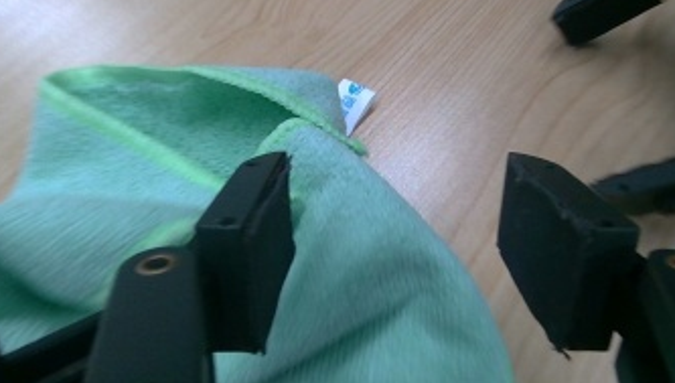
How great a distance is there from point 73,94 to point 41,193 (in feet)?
0.144

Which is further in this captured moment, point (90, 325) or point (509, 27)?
point (509, 27)

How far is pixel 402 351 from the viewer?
0.438 feet

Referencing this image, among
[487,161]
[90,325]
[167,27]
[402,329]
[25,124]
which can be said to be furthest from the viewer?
[167,27]

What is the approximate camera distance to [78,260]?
156 mm

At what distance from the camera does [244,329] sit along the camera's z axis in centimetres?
8.2

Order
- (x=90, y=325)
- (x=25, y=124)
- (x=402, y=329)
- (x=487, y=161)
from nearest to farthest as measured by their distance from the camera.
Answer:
(x=90, y=325) < (x=402, y=329) < (x=487, y=161) < (x=25, y=124)

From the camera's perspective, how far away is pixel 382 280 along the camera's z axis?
140 millimetres

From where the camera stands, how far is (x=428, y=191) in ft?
0.572

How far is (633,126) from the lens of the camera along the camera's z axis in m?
0.183

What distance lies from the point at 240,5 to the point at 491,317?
0.622ft

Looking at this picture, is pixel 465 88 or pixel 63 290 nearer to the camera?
pixel 63 290

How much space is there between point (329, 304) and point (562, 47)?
167mm

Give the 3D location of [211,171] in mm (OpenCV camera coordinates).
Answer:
(-51, -8, 183)

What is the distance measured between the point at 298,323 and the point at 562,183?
3.25 inches

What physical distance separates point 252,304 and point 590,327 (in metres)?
0.062

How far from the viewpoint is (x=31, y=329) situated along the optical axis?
0.502ft

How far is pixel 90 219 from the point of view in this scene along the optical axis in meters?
0.164

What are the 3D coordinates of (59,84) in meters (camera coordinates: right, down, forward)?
(-0.116, -0.045, 0.192)

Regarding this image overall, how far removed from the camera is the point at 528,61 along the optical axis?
20.1 cm

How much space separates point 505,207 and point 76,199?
154 millimetres

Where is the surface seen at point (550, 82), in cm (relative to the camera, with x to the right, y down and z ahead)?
(9.8, -5.0, 19.5)

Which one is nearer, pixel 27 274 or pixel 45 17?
pixel 27 274
